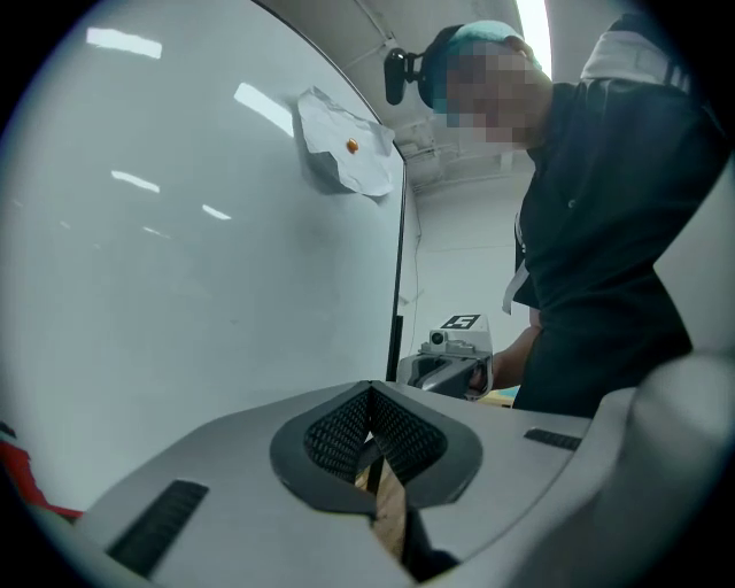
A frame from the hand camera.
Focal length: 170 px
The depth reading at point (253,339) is 17 centimeters.
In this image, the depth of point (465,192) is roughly 182 centimeters.
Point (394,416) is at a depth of 8 centimeters.
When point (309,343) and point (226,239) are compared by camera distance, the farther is point (309,343).
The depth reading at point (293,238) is 21 centimeters.
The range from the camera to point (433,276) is 187 centimeters.
